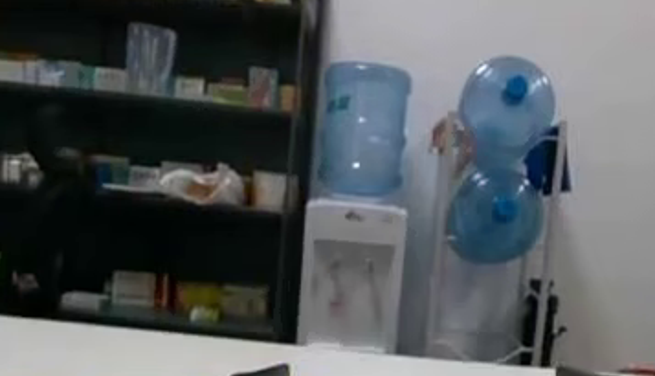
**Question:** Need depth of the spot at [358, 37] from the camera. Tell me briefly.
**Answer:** About 212 centimetres from the camera.

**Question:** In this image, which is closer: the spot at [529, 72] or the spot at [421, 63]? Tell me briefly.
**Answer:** Should be the spot at [529, 72].

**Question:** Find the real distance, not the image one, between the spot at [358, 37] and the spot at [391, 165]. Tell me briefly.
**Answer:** Close to 53 centimetres.

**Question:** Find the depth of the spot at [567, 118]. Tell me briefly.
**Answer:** About 206 centimetres from the camera.

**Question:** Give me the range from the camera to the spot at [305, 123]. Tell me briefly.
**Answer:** Approximately 207 centimetres.

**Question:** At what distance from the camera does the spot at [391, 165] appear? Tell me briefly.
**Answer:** About 185 centimetres from the camera.

